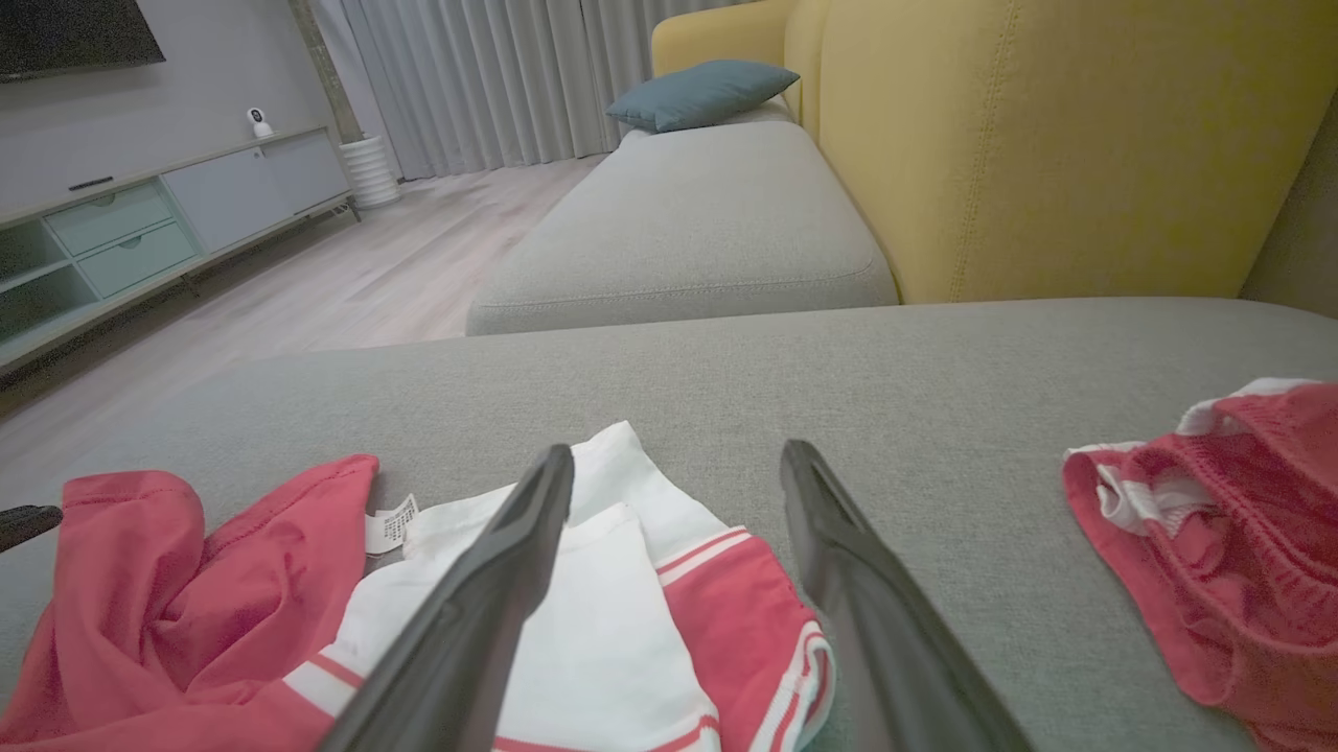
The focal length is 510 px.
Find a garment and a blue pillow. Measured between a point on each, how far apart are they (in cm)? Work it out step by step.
Garment: pixel (1205, 504), depth ≈ 19.5 cm
Blue pillow: pixel (717, 90), depth ≈ 149.6 cm
Difference in the image plane ≈ 100.2 cm
Depth difference = 149.6 − 19.5 = 130.1 cm
Straight-line distance = √(difference in the image plane² + depth difference²) = √(100.2² + 130.1²) = 164.2 cm
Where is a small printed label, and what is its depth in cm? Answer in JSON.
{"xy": [388, 525], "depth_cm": 27.5}
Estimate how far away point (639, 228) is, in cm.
71.1
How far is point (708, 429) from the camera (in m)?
0.301
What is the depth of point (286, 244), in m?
2.609
